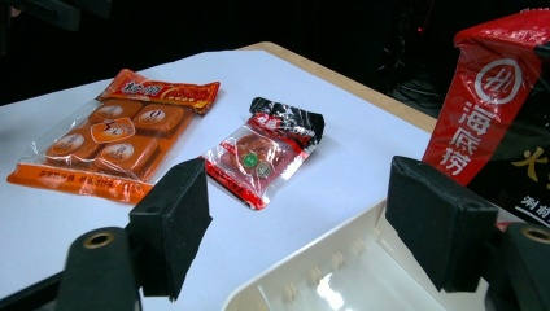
Operator: Which one's further back, the spot at (174, 136) or the spot at (459, 279)?
Robot: The spot at (174, 136)
Operator: Is the spot at (454, 237) in front of the spot at (538, 213), as seen from the camera? Write 1 for yes and 0 for no.
Robot: 1
Operator: Estimate the camera's range to the spot at (401, 139).
Robot: 39.6 cm
Operator: Estimate the camera's range to the spot at (199, 184).
Robot: 8.7 cm
Operator: What's the depth to the spot at (121, 209)?
Robot: 30.1 cm
Operator: I want to know how far the spot at (538, 213) is from the spot at (121, 209).
Robot: 34.7 cm
